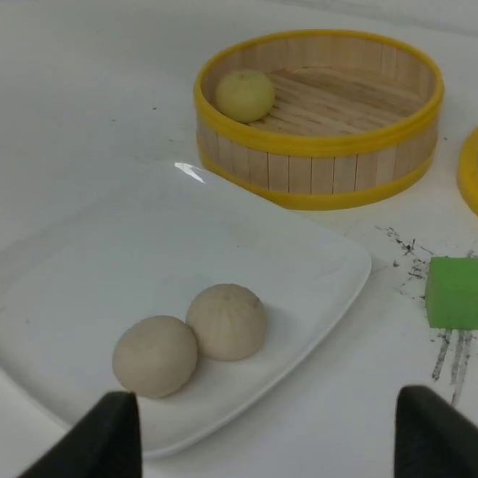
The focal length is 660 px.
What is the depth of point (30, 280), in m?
0.50
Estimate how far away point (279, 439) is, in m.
0.38
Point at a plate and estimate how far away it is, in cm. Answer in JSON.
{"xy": [178, 234], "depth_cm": 52.9}
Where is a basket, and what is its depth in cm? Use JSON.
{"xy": [336, 151], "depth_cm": 51.4}
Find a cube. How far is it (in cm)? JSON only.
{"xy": [459, 289], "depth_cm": 42.3}
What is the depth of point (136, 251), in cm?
51.6
